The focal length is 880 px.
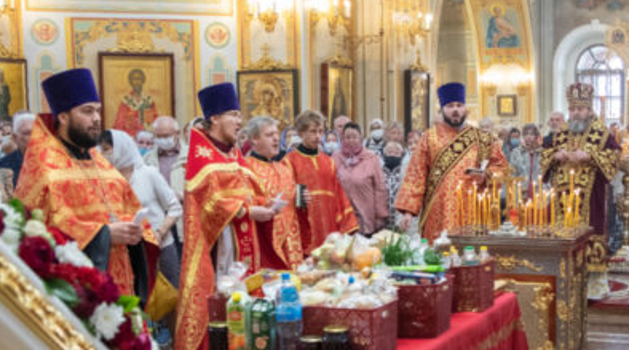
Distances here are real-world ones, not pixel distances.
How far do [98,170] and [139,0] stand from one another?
10.5 m

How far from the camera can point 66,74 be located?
14.9 feet

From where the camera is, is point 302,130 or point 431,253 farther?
point 302,130

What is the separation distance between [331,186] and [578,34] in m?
17.8

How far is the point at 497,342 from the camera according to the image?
4.49 meters

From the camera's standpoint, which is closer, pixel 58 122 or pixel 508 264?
pixel 58 122

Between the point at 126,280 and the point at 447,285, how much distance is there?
1845 millimetres

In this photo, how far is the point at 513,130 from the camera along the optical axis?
13635 millimetres

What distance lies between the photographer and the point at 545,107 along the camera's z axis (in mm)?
23089

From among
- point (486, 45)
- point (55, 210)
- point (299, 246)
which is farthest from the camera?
point (486, 45)

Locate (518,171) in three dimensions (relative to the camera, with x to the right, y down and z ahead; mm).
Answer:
(2987, -57, 12668)

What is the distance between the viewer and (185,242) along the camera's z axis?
5122 millimetres

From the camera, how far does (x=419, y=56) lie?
15.2 m

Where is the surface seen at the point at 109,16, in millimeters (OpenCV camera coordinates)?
(-3171, -2458, 14624)

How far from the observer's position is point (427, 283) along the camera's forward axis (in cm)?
384

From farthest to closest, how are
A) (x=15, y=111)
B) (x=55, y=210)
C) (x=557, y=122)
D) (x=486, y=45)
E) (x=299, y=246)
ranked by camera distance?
(x=486, y=45) > (x=15, y=111) > (x=557, y=122) > (x=299, y=246) > (x=55, y=210)

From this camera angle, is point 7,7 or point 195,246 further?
point 7,7

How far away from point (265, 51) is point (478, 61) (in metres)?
9.71

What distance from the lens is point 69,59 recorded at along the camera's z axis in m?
14.5

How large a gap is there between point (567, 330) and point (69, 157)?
3.34 meters

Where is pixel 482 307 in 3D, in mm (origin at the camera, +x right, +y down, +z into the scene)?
(860, 677, 4391)

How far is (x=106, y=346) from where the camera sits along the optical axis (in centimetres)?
170

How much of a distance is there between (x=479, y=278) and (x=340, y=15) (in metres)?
10.8
